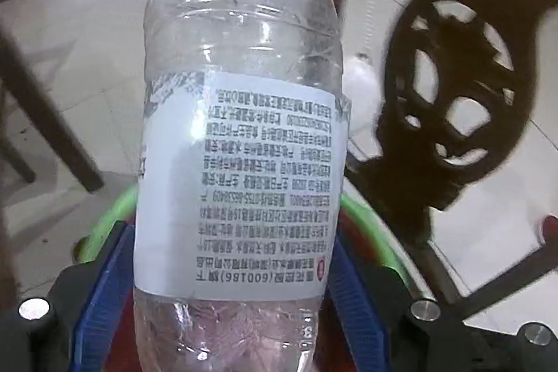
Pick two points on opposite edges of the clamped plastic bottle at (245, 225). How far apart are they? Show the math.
Real size ≈ 4.8 cm
Opposite edges: (136, 221), (336, 230)
Apparent size = √((336 − 136)² + (230 − 221)²) = 200 px
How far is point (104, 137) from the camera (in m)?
1.255
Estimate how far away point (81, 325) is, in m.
0.072
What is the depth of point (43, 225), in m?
1.078
